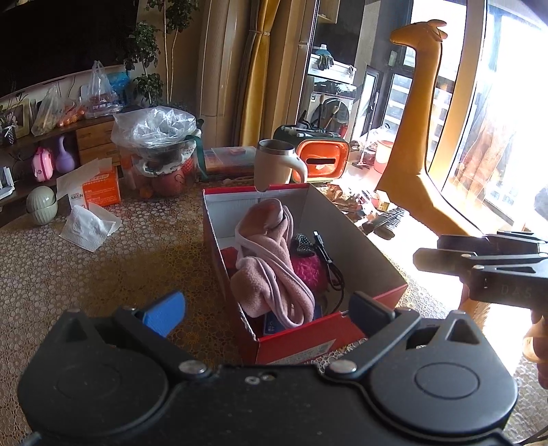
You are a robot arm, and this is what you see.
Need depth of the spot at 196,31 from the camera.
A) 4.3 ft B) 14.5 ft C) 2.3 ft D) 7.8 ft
A
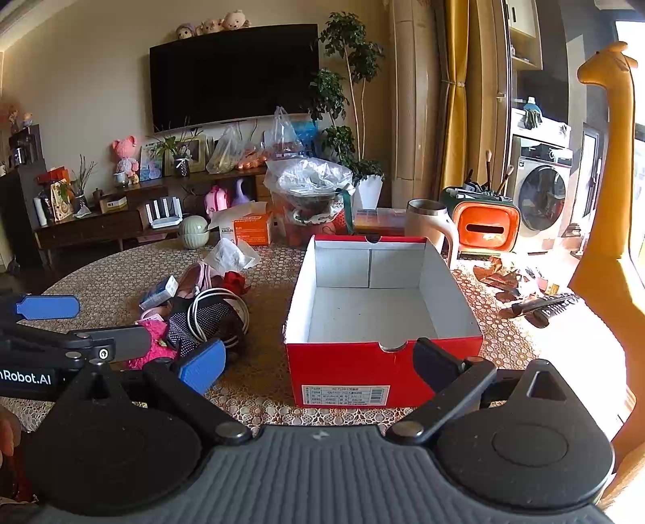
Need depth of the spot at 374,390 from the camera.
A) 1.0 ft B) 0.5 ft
A
